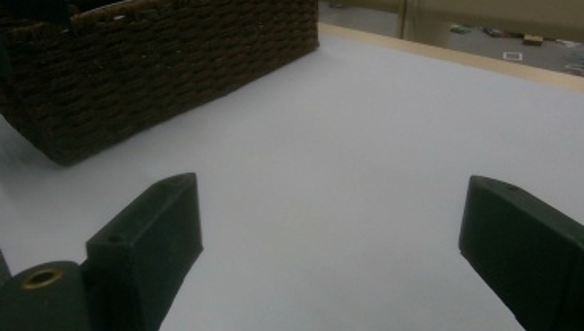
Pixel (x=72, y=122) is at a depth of 0.318 m.
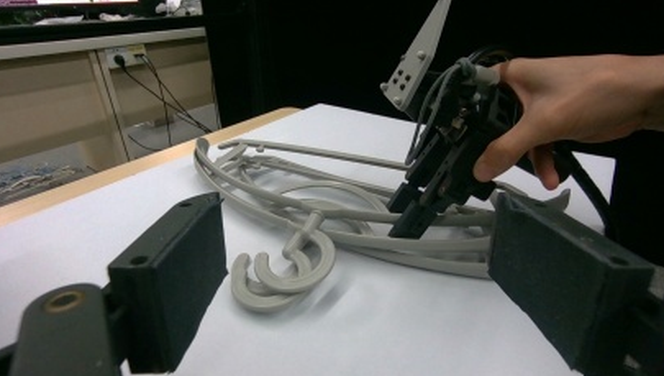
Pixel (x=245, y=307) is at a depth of 0.264 m.
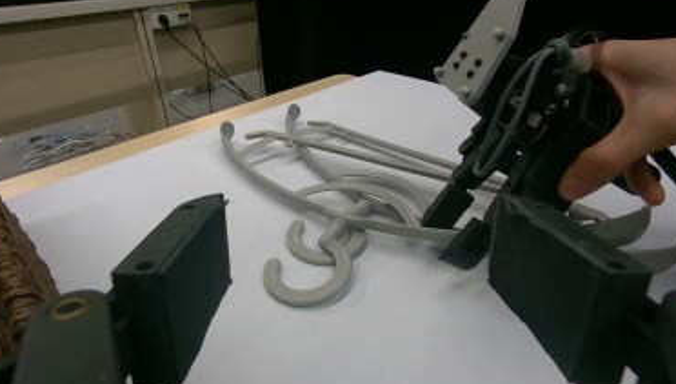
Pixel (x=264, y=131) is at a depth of 0.446 m.
